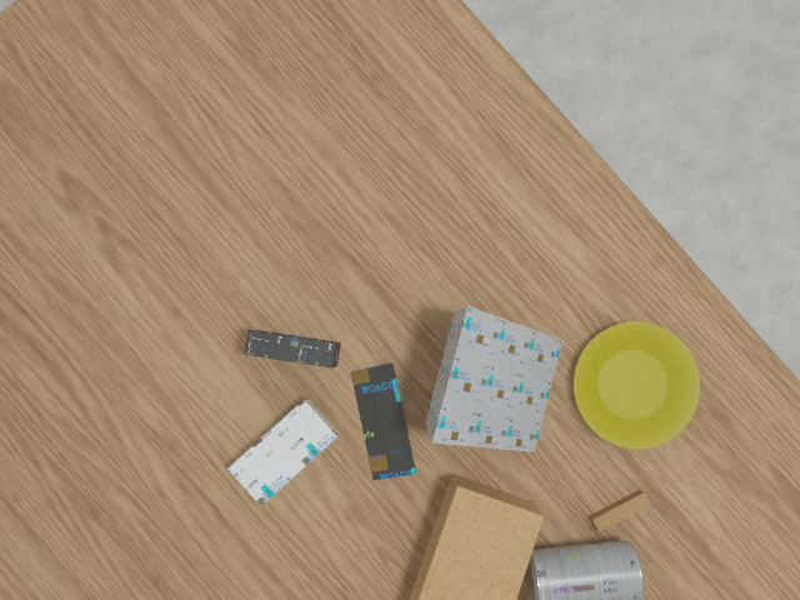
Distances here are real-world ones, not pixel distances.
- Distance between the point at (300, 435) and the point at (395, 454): 114mm
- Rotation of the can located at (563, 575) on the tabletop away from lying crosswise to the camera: 6°
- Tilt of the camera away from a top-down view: 3°
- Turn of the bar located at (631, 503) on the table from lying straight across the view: 27°
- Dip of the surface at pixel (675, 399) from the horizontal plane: 27°
